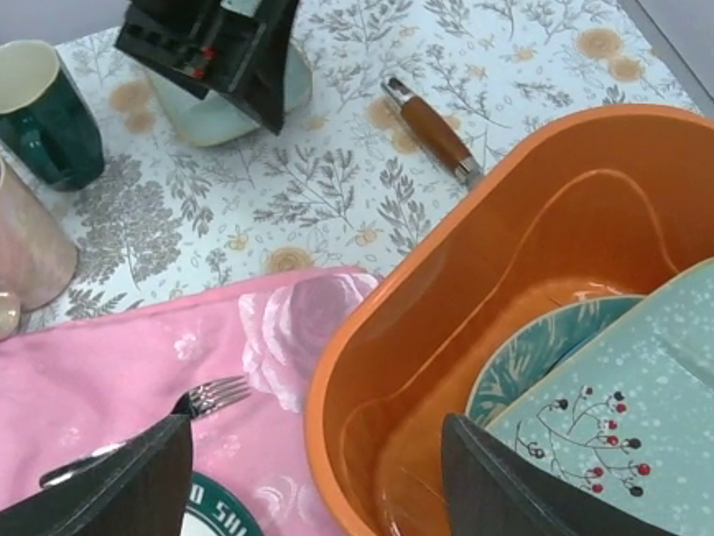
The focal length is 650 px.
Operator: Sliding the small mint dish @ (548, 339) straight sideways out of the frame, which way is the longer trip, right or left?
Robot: Left.
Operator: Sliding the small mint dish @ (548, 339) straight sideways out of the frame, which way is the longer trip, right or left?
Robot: Left.
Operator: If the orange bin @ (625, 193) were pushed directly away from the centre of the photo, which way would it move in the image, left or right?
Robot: Right.
